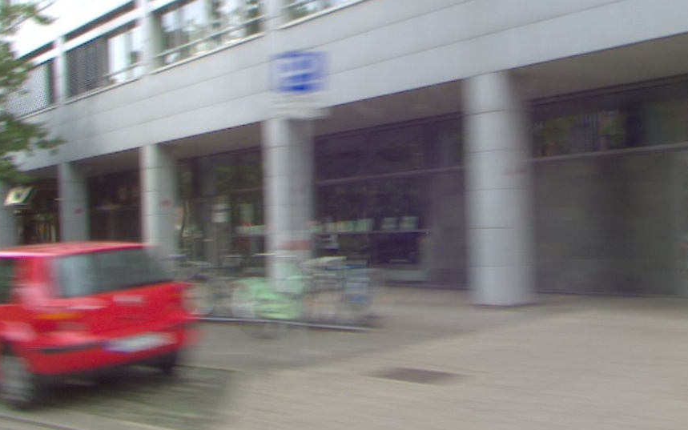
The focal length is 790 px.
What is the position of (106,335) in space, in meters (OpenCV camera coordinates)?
(-2.11, 1.06, 7.41)

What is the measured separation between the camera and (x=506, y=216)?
40.5ft

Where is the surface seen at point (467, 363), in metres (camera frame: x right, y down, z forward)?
(1.29, 1.48, 8.08)

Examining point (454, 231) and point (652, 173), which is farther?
point (454, 231)

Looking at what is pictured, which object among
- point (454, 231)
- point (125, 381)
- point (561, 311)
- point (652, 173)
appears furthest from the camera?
point (454, 231)

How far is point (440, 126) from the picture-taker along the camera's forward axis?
18.9 m

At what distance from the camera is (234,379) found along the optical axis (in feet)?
26.7

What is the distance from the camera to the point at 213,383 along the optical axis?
8049mm

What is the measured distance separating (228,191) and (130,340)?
832 inches

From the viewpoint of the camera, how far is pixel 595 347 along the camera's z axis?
850 centimetres

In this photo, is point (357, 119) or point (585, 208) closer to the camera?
point (585, 208)

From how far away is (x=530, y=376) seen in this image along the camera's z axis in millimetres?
7274

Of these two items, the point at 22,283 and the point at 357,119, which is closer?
the point at 22,283

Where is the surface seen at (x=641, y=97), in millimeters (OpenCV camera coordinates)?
(5835, -2219, 14845)

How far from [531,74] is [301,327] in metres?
5.34

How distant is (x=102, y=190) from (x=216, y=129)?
14.1 meters

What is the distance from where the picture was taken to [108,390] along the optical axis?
8.12 metres

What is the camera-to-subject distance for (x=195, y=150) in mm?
23383

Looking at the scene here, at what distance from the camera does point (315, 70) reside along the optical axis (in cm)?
832

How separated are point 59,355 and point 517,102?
26.4ft

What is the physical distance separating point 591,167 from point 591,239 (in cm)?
126

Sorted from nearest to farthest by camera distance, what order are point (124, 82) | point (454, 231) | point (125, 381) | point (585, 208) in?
point (125, 381) < point (585, 208) < point (454, 231) < point (124, 82)

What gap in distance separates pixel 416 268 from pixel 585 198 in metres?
6.89
